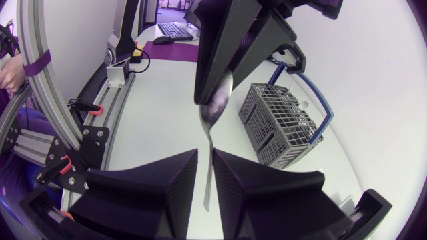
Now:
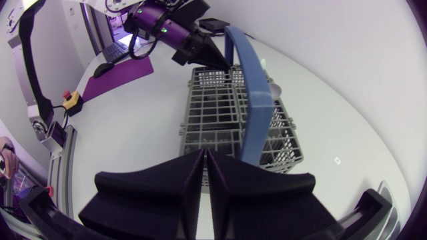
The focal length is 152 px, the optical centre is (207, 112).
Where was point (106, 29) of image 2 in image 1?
[153, 5]
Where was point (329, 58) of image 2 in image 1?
[337, 107]
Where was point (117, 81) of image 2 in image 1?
[178, 56]
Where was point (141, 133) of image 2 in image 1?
hidden
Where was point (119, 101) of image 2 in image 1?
[181, 72]
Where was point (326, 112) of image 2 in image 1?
[322, 140]
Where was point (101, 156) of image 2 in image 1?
[161, 103]
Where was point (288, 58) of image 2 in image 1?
[307, 97]
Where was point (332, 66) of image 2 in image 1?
[337, 113]
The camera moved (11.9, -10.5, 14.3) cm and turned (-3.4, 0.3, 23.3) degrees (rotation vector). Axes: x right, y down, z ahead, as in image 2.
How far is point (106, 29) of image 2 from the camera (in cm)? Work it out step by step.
Match in image 1: (153, 5)
Lens distortion: too large to triangulate
Estimated depth ≈ 307.3 cm
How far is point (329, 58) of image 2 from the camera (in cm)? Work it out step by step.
Match in image 1: (337, 107)
Lens distortion: too large to triangulate
Estimated depth ≈ 39.3 cm
